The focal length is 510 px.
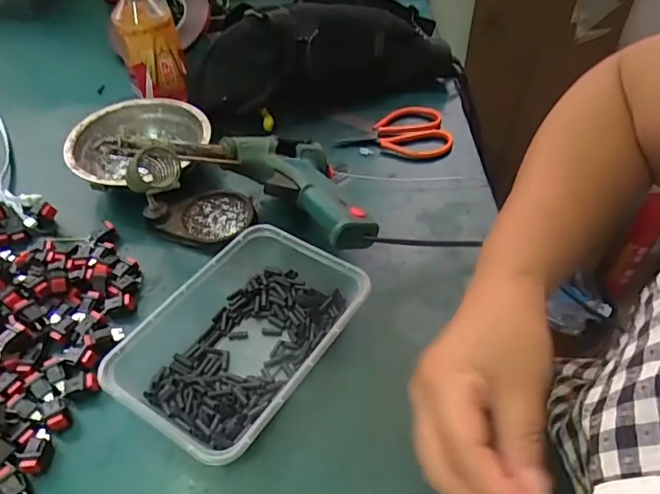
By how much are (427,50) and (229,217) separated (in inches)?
10.82

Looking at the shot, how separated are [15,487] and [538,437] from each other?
29.3 centimetres

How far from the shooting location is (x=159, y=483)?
30.7cm

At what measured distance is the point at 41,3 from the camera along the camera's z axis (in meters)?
0.71

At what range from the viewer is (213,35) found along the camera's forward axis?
631 millimetres

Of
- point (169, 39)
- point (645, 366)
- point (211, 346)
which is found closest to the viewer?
point (645, 366)

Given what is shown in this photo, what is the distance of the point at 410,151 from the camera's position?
504mm

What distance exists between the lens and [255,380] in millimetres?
343

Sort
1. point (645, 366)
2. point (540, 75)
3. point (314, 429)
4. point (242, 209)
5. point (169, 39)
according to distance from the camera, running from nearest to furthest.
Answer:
1. point (645, 366)
2. point (314, 429)
3. point (242, 209)
4. point (169, 39)
5. point (540, 75)

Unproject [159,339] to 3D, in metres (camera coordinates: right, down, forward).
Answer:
(-0.124, 0.068, 0.373)

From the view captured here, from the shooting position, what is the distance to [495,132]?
2.722 ft

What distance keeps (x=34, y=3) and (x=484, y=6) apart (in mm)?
603

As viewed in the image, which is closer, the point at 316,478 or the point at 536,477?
the point at 536,477

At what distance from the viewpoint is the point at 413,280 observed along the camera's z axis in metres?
0.41

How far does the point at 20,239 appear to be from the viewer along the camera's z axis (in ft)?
1.45

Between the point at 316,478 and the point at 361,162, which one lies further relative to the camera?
the point at 361,162

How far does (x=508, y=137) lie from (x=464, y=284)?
20.27 inches

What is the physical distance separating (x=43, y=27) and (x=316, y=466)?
0.71 meters

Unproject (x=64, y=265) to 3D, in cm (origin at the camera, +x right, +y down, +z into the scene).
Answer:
(-21.1, 1.5, 41.1)

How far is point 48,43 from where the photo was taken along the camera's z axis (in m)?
0.73

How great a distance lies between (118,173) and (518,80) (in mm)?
611

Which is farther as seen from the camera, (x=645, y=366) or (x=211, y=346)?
(x=211, y=346)

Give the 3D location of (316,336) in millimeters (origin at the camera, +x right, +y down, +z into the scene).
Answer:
(-9, 65, 360)
